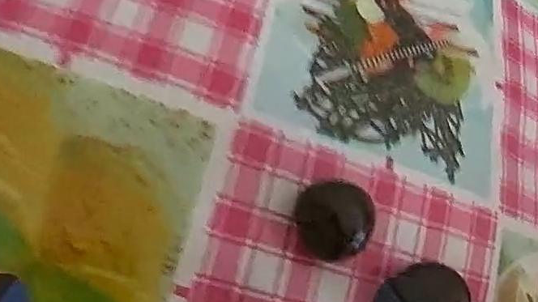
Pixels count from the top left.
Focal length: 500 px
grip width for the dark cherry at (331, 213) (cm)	2.5
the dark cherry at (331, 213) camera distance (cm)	14.7
